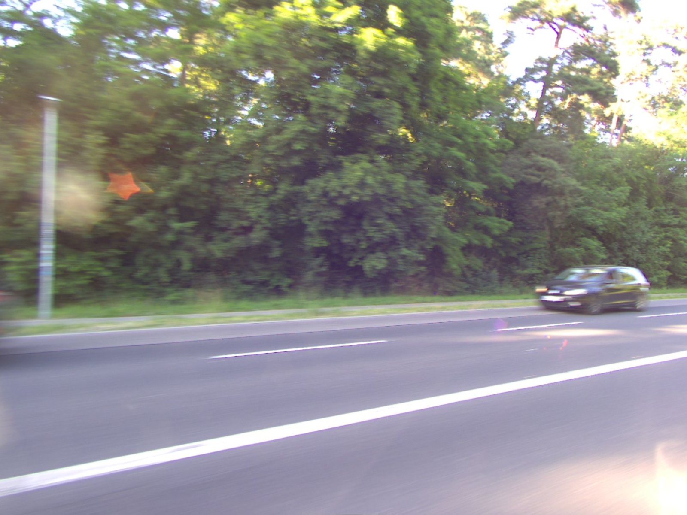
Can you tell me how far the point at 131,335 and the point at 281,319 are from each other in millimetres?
3468

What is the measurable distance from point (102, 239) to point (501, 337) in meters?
13.7

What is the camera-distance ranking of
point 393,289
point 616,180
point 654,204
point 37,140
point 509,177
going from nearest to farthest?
point 37,140 < point 393,289 < point 509,177 < point 616,180 < point 654,204

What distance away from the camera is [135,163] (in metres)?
17.8

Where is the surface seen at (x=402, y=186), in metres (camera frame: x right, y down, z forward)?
(2.28, -2.60, 16.20)

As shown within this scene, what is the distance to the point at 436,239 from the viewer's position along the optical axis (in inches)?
771

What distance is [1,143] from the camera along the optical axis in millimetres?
13729

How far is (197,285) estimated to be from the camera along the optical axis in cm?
1557

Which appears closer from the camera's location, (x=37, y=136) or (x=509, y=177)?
(x=37, y=136)

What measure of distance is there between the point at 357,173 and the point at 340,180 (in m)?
0.59

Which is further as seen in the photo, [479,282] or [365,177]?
[479,282]

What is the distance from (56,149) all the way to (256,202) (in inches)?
250

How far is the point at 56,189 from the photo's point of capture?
12395mm

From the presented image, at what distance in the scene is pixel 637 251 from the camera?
93.7 ft

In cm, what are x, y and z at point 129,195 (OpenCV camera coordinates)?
(-711, -198, 1421)

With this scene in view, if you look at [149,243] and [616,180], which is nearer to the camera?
[149,243]

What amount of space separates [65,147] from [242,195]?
19.1 ft

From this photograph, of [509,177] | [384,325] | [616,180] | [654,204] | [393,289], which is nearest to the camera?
[384,325]

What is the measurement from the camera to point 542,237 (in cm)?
2352

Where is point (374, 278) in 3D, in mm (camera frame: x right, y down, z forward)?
(1407, 925, 18969)

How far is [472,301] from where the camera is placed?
15.7 meters

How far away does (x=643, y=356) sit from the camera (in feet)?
22.3

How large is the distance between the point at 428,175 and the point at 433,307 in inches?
431
